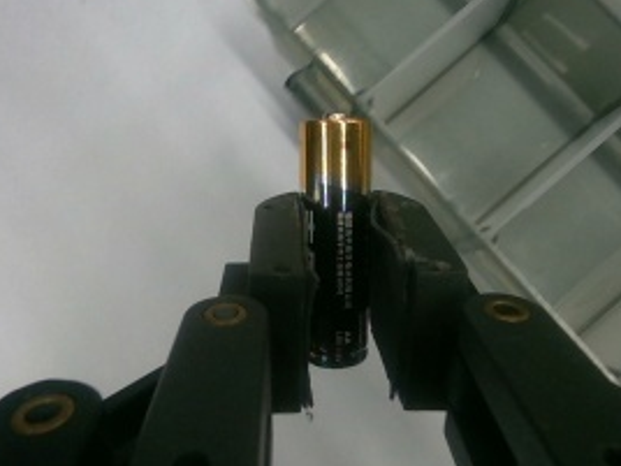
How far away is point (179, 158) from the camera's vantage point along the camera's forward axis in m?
0.182

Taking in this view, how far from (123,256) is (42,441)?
0.440 feet

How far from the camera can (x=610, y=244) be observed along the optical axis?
6.60 inches

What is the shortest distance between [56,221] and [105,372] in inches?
2.29

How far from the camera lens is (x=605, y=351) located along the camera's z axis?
144mm

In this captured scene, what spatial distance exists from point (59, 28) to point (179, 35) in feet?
0.157

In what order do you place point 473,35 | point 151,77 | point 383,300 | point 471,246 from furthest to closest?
point 151,77, point 473,35, point 471,246, point 383,300

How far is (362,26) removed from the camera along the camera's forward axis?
0.592ft

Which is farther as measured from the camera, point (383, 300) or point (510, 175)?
point (510, 175)

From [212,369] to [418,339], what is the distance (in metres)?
0.033

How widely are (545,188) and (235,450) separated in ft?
0.471

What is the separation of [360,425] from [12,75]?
0.597ft

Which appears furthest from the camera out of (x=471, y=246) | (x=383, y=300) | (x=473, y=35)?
(x=473, y=35)

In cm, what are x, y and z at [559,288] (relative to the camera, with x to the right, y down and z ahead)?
(8.3, 1.9, 16.8)

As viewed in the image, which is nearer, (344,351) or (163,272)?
(344,351)

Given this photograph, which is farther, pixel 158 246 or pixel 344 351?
pixel 158 246

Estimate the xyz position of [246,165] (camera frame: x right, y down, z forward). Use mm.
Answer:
(-23, -24, 180)

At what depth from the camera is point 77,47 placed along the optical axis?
18.9cm

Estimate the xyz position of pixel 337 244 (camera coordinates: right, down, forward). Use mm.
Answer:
(5, 2, 98)

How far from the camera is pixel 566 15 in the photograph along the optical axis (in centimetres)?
14.6

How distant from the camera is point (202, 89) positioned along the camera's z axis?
0.183m

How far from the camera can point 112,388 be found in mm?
176

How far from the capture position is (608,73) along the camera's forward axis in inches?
5.91
